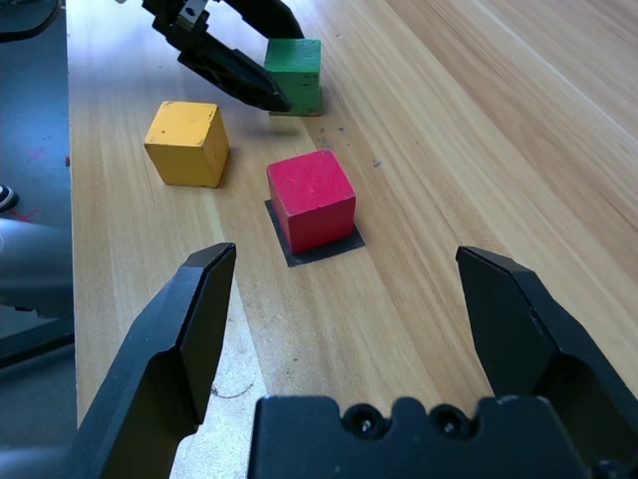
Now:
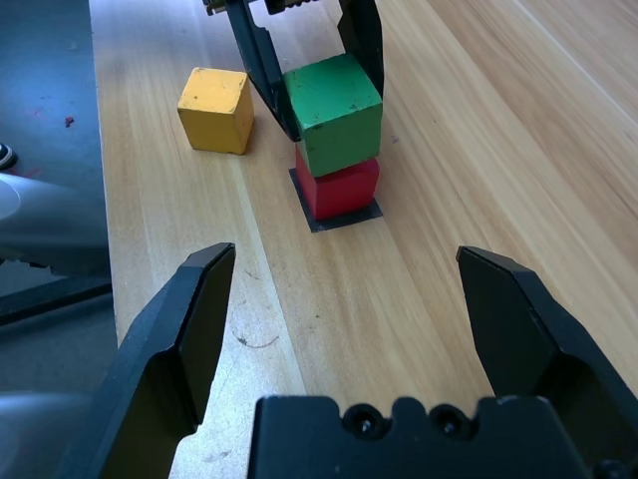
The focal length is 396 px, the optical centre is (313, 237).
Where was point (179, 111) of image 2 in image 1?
[146, 146]
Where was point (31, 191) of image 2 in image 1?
[17, 233]
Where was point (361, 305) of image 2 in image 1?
[343, 345]
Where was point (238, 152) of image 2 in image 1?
[212, 185]
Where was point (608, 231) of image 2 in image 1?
[609, 249]
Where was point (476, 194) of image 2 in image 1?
[464, 217]
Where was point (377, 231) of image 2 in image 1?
[359, 262]
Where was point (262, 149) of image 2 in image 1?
[237, 181]
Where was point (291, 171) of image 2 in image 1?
[267, 202]
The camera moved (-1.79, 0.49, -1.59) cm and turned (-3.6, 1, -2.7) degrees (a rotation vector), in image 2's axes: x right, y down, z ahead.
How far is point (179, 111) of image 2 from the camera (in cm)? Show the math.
Same point in image 1: (146, 146)
Lens distortion: small
With the camera's turn undone = (146, 146) rotated by (3.6, -1, 2.7) degrees = (140, 110)
Parallax in x = 140 - 179 = -39 px
Pixels from centre = 140 - 313 = -173 px
Depth = (focal length · move right - pixels from centre · move ahead) / parallax = (396 · (-1.79) - (-173) · (-1.59)) / (-39) = (-708.84 - 275.07) / (-39) = -983.91 / (-39) = 25.2 cm
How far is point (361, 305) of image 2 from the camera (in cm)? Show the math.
Same point in image 1: (343, 345)
Lens distortion: small
With the camera's turn undone = (343, 345) rotated by (3.6, -1, 2.7) degrees = (331, 320)
Parallax in x = 331 - 361 = -30 px
Pixels from centre = 331 - 313 = 18 px
Depth = (focal length · move right - pixels from centre · move ahead) / parallax = (396 · (-1.79) - 18 · (-1.59)) / (-30) = (-708.84 - (-28.62)) / (-30) = -680.22 / (-30) = 22.7 cm
